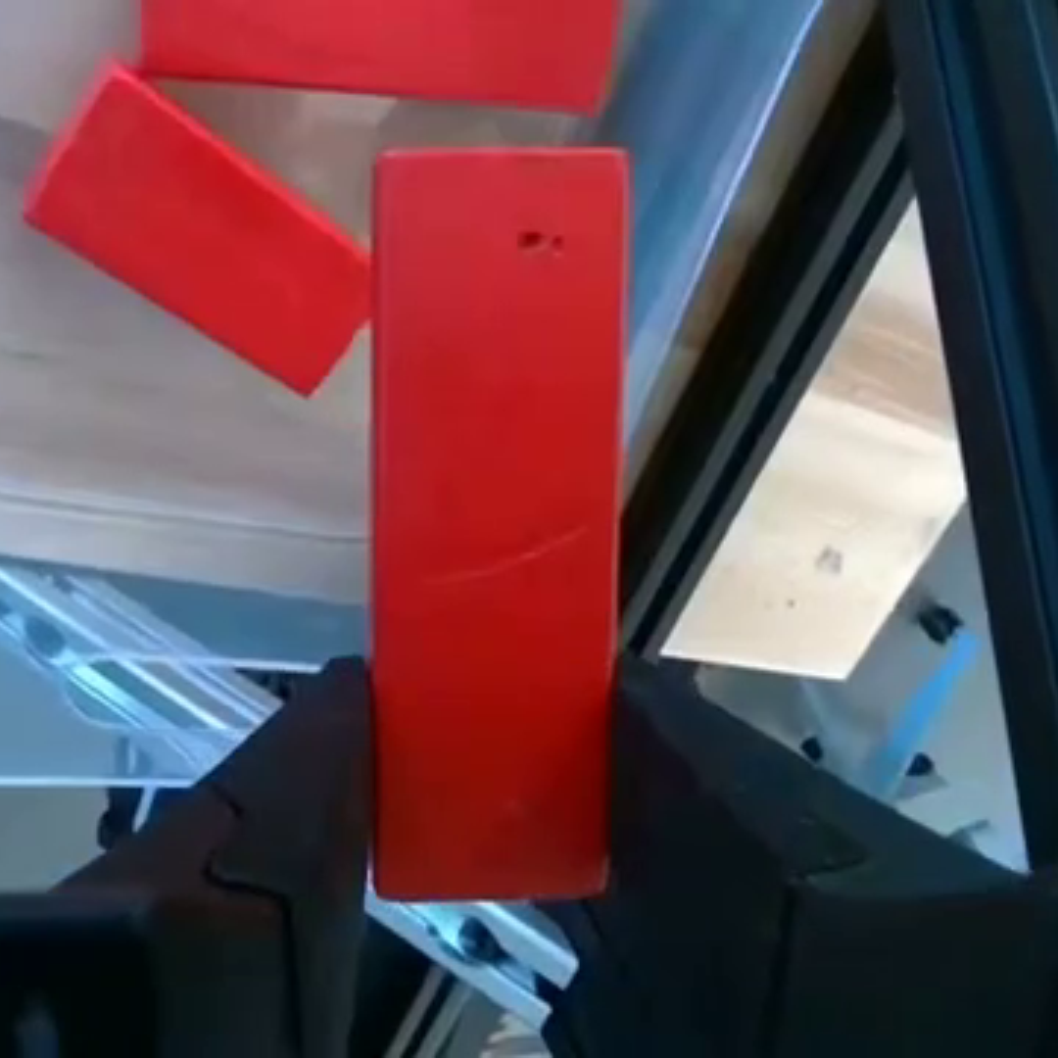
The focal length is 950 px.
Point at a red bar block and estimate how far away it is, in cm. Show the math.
Position in the image: (524, 54)
Endpoints: (142, 55), (615, 55)
Span in the image = 615 - 142 = 473 px
True span ≈ 8.8 cm
Distance from the camera = focal length * true span / span in the image = 950 * 8.8 / 473 = 17.7 cm
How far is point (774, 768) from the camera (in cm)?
7.5
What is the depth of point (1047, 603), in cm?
11.9
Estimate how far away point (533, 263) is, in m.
0.087
